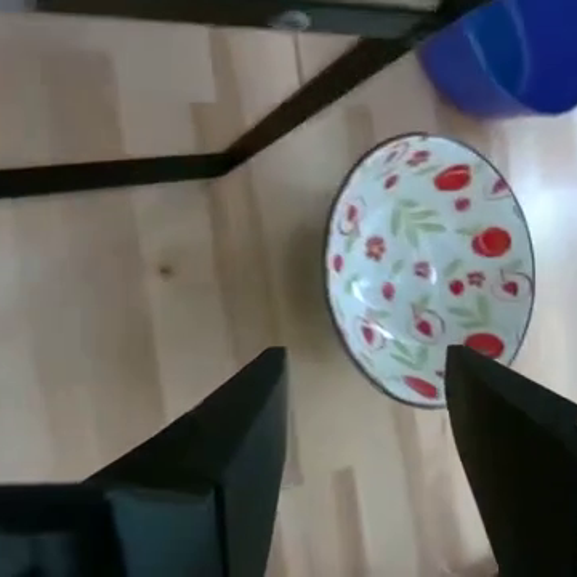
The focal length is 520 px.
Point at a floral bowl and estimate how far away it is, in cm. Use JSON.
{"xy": [428, 265], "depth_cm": 28.4}
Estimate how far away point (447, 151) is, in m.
0.24
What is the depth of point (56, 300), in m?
0.21
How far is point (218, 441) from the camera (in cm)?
6.7
